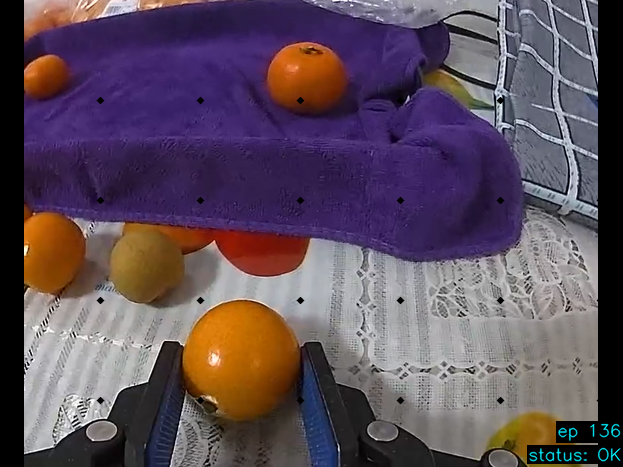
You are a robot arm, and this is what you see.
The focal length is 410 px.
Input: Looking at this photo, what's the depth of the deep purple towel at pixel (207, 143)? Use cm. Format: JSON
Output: {"value_cm": 14.6}
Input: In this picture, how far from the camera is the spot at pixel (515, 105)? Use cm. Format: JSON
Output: {"value_cm": 20.1}
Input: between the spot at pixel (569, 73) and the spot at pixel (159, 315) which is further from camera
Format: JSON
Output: {"value": "spot at pixel (569, 73)"}
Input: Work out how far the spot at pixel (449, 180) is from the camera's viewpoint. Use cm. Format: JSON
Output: {"value_cm": 14.1}
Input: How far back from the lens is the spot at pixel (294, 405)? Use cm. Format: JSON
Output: {"value_cm": 11.7}
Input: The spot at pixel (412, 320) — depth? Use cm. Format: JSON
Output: {"value_cm": 13.8}
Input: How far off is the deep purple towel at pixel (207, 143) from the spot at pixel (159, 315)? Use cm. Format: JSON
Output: {"value_cm": 6.6}
